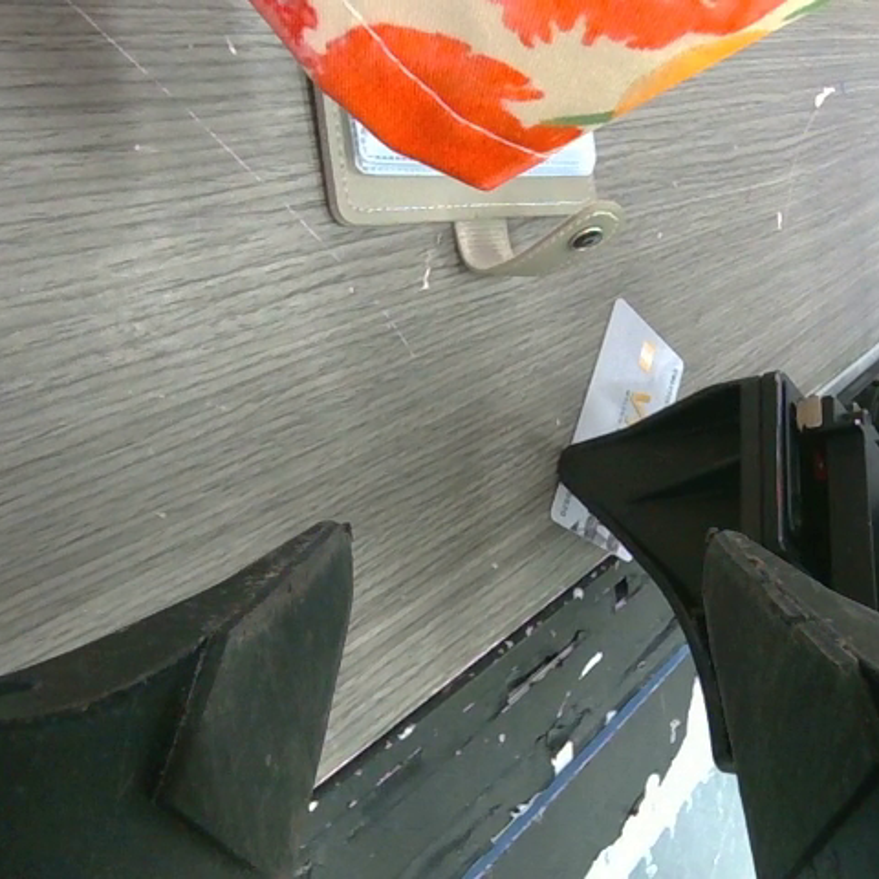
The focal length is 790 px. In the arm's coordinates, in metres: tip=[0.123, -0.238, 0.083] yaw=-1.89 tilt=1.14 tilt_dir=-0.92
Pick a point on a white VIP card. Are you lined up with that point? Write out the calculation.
White VIP card: pixel (638, 374)
Going straight down, the gripper lands at: (307, 511)
Error right in the picture ≈ 0.143 m
Error up in the picture ≈ 0.040 m
Picture right, in the arm's axes = (cos(yaw), sin(yaw)) = (cos(-1.89), sin(-1.89)) = (-0.314, -0.949)
Picture up, in the arm's axes = (-sin(yaw), cos(yaw)) = (0.949, -0.314)
Move = error right × picture right + error up × picture up = 0.143 × (-0.314, -0.949) + 0.040 × (0.949, -0.314) = (-0.007, -0.148) m
Target = tip + move = (0.123, -0.238) + (-0.007, -0.148) = (0.116, -0.386) m
Distance to move = √((-0.007)² + (-0.148)²) = 0.148 m
Lined up (within 0.02 m)? 0.148 ≥ 0.02, so no
